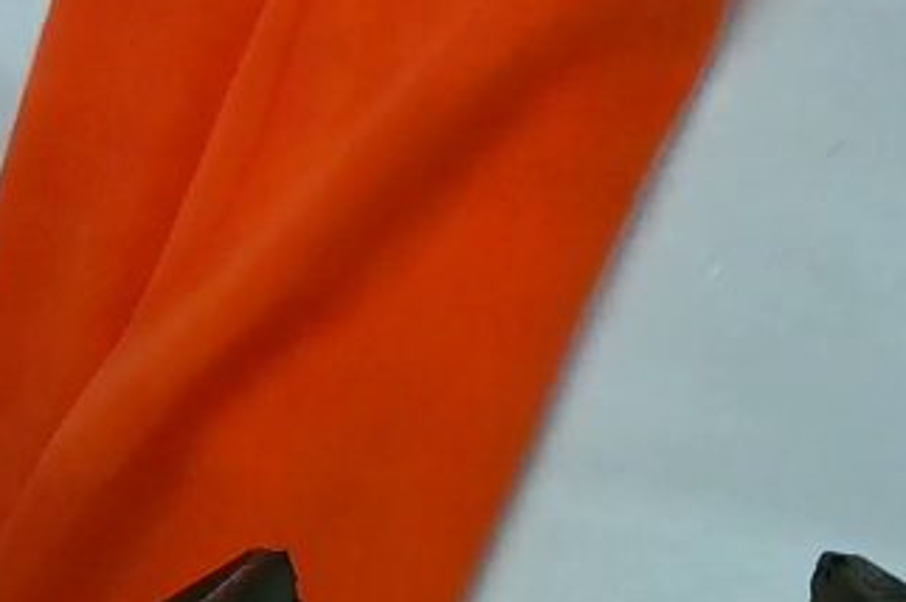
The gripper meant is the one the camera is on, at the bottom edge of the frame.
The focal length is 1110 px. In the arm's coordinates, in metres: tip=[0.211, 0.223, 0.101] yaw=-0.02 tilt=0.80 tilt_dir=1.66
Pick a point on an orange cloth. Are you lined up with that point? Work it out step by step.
Orange cloth: pixel (384, 12)
Going straight down, the gripper lands at: (603, 486)
Error right in the image ≈ -0.047 m
Error up in the image ≈ 0.103 m
Image right, in the arm's axes = (cos(yaw), sin(yaw)) = (cos(-0.02), sin(-0.02)) = (1.000, -0.020)
Image up, in the arm's axes = (-sin(yaw), cos(yaw)) = (0.020, 1.000)
Move = error right · image right + error up · image up = -0.047 · (1.000, -0.020) + 0.103 · (0.020, 1.000) = (-0.045, 0.104) m
Target = tip + move = (0.211, 0.223) + (-0.045, 0.104) = (0.166, 0.327) m
Distance to move = √((-0.045)² + 0.104²) = 0.113 m
Lined up (within 0.02 m)? 0.113 ≥ 0.02, so no
